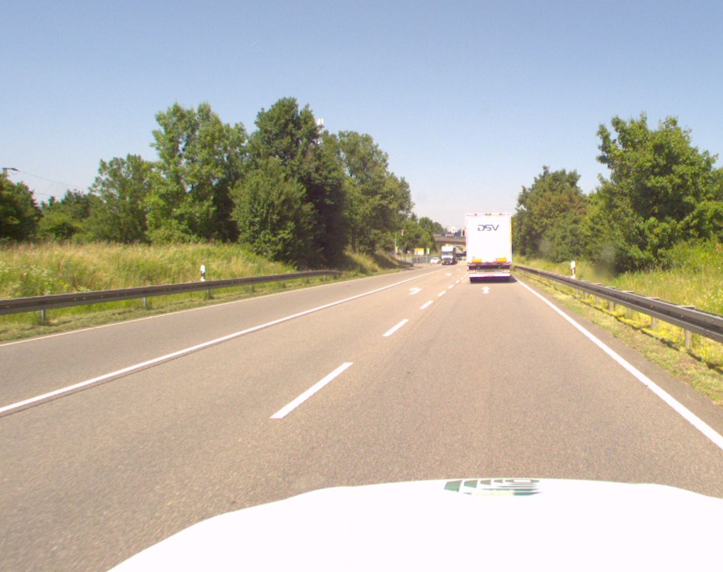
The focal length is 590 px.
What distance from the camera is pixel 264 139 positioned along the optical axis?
160ft

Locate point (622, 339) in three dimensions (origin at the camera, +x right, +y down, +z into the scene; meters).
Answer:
(4.64, 0.95, 9.77)

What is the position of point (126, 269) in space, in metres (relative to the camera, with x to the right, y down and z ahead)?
(-8.61, -0.70, 24.97)

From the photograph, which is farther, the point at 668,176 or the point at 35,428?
the point at 668,176

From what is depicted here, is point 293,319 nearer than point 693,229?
Yes

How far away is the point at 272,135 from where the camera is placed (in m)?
46.5

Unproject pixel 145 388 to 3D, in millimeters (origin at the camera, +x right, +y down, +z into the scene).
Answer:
(-2484, 1198, 7868)

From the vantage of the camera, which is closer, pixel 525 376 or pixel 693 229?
pixel 525 376

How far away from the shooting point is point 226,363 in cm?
907

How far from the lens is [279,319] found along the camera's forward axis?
15660 millimetres

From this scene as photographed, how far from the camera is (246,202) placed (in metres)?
42.8

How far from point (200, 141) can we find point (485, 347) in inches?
1909

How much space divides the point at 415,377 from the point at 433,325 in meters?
5.60

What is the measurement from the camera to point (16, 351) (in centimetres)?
1188

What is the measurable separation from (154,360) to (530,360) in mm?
5714

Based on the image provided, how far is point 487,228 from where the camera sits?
105ft

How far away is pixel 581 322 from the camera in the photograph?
41.3 ft

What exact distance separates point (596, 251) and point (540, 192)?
42.7 metres

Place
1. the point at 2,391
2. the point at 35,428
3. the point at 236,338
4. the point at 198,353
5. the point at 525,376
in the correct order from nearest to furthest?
the point at 35,428 → the point at 525,376 → the point at 2,391 → the point at 198,353 → the point at 236,338

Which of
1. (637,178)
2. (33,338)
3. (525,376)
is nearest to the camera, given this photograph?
(525,376)

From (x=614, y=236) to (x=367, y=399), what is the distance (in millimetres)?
23578

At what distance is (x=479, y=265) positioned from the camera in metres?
32.4

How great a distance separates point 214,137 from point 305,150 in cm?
1163
